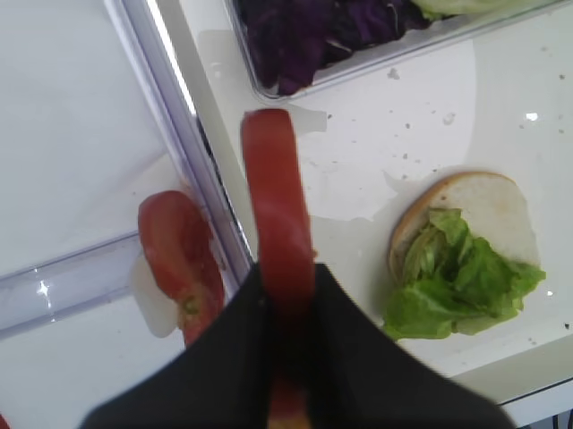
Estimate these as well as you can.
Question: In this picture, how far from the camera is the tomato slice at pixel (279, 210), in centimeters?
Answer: roughly 9.5 centimeters

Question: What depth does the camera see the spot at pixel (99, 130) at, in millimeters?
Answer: roughly 225 millimeters

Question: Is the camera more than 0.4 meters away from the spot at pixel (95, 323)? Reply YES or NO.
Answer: NO

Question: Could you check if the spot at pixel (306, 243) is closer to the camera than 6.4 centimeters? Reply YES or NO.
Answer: NO

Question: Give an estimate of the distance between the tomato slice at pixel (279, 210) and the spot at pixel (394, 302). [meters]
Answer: roughly 0.162 meters

